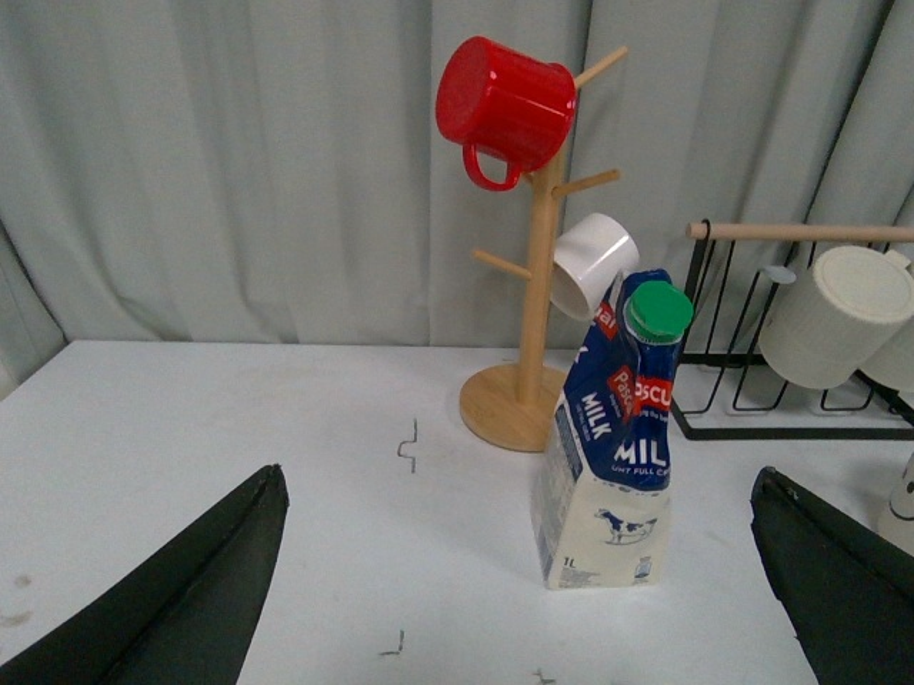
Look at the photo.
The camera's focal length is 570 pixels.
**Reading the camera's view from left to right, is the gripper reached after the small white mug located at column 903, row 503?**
no

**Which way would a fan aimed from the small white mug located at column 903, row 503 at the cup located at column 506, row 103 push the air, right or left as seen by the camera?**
left

